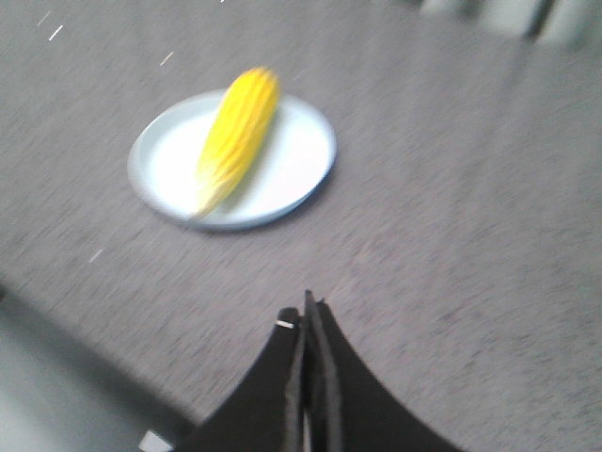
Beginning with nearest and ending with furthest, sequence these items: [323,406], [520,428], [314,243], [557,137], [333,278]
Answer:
[323,406] < [520,428] < [333,278] < [314,243] < [557,137]

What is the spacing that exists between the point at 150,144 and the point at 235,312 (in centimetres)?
20.3

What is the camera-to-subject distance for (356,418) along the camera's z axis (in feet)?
0.224

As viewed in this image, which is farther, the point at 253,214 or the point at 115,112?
the point at 115,112

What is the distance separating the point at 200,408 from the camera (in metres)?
0.292

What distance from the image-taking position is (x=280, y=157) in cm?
45.8

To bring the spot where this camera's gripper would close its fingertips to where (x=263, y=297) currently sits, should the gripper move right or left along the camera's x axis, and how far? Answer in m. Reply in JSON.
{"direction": "left", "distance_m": 0.029}

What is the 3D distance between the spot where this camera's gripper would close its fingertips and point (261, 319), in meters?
0.225

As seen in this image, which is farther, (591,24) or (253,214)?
(591,24)

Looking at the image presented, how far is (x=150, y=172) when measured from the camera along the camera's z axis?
1.410 feet

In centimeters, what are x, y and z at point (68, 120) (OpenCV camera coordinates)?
(-24.3, -10.0, 49.4)

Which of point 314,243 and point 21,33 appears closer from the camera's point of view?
point 314,243

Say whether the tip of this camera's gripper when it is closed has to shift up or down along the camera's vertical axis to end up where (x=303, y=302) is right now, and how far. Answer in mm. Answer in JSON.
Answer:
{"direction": "down", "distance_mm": 34}

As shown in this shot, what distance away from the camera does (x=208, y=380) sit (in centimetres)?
30.4

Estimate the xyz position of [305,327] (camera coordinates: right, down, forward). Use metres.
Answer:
(0.002, 0.024, 0.100)

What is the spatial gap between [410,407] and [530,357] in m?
0.096

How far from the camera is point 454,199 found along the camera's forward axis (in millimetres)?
428

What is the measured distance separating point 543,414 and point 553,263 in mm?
133

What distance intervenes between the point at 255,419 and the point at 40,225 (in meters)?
0.385

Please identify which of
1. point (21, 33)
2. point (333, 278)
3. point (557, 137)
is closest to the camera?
point (333, 278)

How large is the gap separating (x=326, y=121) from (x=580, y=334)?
307 mm

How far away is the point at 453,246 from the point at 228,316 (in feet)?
0.639

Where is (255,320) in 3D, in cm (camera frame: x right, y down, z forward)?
(-3.1, 7.6, 33.5)

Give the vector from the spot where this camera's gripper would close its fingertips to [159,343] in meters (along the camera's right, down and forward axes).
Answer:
(-0.099, 0.056, 0.205)

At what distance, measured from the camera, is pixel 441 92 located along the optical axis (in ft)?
1.819

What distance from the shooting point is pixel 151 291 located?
0.350m

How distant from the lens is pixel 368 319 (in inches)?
13.31
